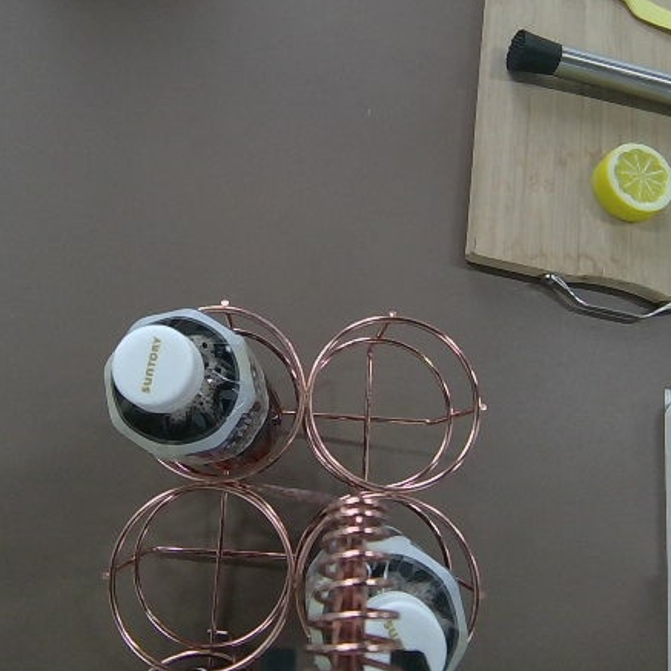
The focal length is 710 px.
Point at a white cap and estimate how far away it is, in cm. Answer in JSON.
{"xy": [158, 366], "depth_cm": 28.1}
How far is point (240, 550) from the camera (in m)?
0.455
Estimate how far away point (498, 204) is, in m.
0.552
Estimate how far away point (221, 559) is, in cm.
45.2
